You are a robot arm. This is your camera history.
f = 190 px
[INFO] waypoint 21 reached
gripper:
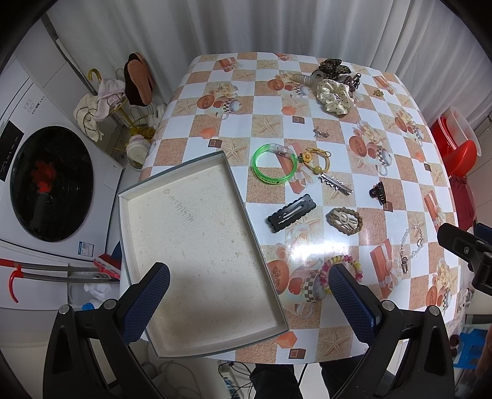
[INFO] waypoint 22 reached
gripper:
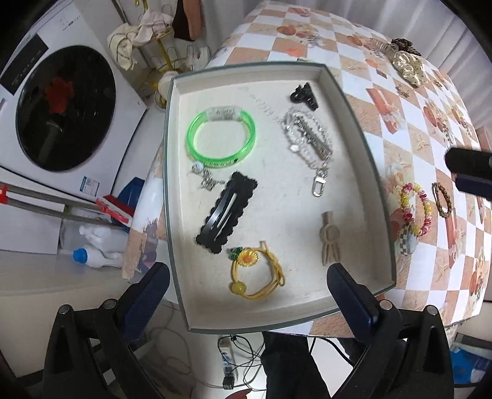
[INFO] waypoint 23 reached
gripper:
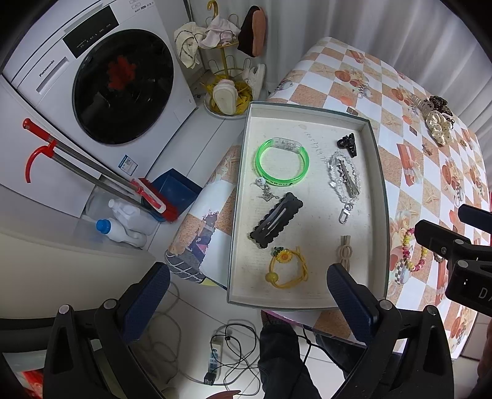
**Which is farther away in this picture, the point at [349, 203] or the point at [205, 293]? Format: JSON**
{"estimate": "point at [205, 293]"}

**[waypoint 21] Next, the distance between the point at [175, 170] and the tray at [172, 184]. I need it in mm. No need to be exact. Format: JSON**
{"estimate_mm": 33}

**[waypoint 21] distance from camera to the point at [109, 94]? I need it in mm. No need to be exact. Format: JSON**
{"estimate_mm": 540}

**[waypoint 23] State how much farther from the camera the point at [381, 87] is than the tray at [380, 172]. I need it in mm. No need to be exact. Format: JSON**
{"estimate_mm": 95}

